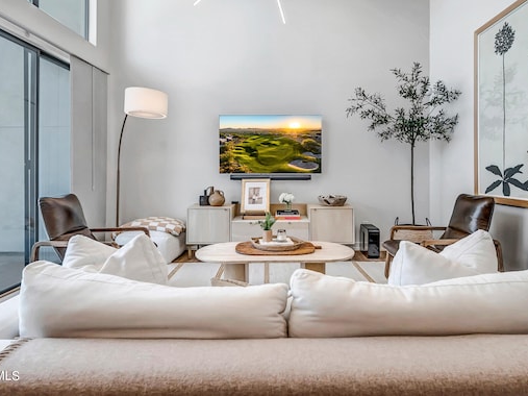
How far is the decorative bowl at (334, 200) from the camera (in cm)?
433.6
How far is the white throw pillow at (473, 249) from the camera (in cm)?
129.3
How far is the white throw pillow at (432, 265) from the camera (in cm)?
114.1
